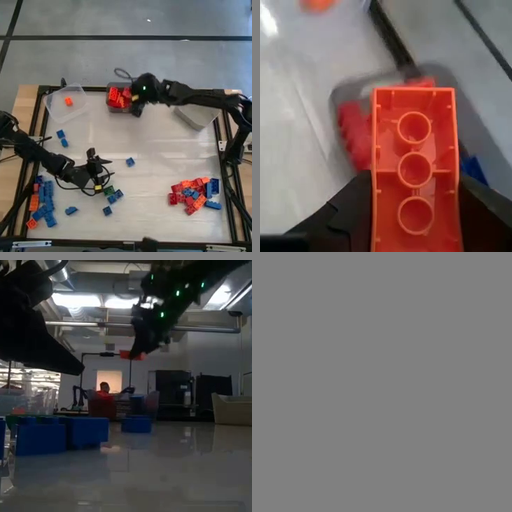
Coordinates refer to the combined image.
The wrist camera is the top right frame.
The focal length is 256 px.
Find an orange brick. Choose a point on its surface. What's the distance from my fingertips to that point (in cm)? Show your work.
Where the fingertips would meet: at (406, 184), depth ≈ 10.9 cm
Orange brick: at (414, 189), depth ≈ 9.3 cm
Ahead = object depth − fingertip depth = 9.3 − 10.9 = -1.6 cm
Right of the fingertips ≈ 0.1 cm
Down from the fingertips ≈ -0.1 cm
Distance = √(ahead² + right² + down²) = √((-1.6)² + 0.1² + (-0.1)²) = 1.6 cm
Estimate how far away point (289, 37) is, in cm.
34.5
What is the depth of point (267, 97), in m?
0.305
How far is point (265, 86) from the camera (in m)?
0.310
